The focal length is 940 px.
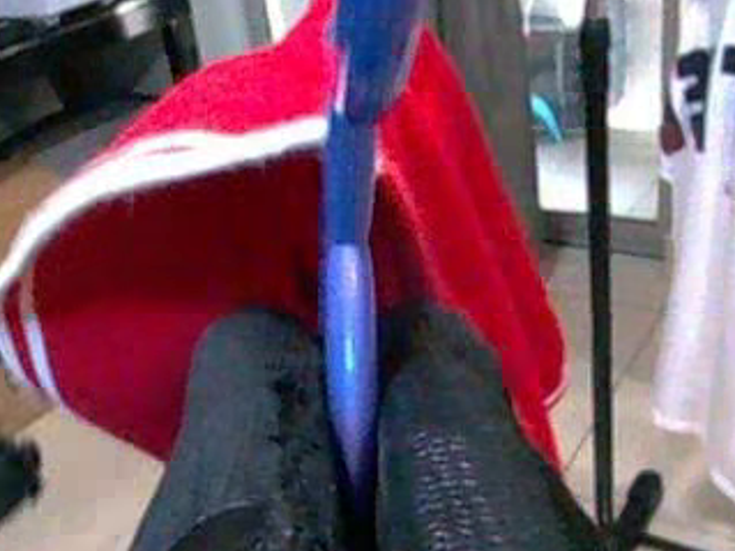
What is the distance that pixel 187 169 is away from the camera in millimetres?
91

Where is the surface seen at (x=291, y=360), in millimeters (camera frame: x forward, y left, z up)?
(79, 7, -7)

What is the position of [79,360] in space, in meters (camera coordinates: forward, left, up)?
(0.126, 0.040, -0.012)

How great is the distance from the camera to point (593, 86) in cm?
88.3

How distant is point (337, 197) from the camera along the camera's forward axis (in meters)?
0.078

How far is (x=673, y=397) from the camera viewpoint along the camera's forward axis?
100.2cm

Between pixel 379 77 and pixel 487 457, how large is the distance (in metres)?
0.029

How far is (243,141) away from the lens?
0.294 feet

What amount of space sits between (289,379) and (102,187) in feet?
0.113

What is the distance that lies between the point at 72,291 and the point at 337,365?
0.055m

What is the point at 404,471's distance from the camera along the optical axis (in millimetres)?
68

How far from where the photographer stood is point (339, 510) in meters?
0.068

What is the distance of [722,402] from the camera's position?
96.7 cm

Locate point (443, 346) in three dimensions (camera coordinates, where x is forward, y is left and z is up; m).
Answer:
(0.081, -0.006, -0.006)

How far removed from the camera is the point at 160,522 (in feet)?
0.214
